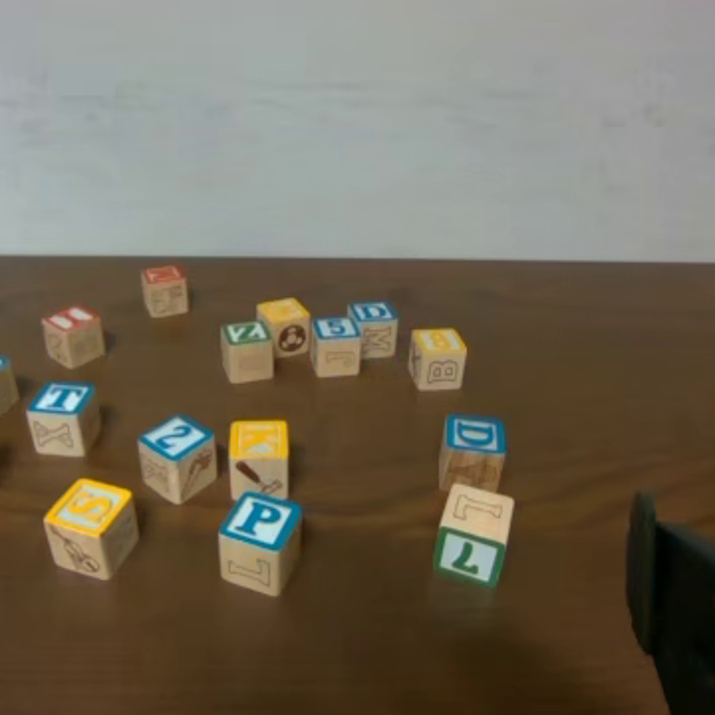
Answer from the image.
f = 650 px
Q: To pick up the patterned cube at 175,447, how wide is it across? Measure in cm. Just the number.
A: 4.3
Q: To pick up the yellow-faced cube at 435,356, how wide is it across? Measure in cm. Just the number.
A: 3.7
Q: Which of these two is further from the camera: the patterned cube at 175,447, the yellow-faced cube at 435,356?
A: yellow-faced cube
